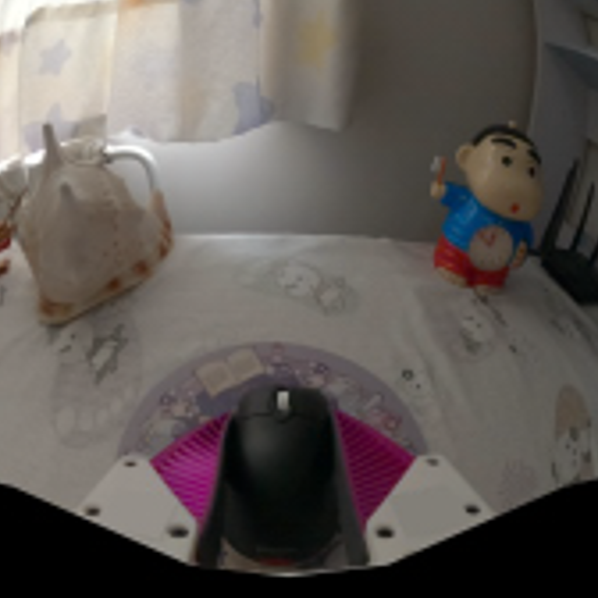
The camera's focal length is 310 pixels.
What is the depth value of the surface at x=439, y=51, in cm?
~42.7 cm
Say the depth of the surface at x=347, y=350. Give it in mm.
~276 mm
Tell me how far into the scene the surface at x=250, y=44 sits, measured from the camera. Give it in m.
~0.346 m
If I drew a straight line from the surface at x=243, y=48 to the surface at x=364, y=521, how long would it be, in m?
~0.520 m
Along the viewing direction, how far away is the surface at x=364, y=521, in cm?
~7.0 cm
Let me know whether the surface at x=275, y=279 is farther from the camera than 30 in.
nope
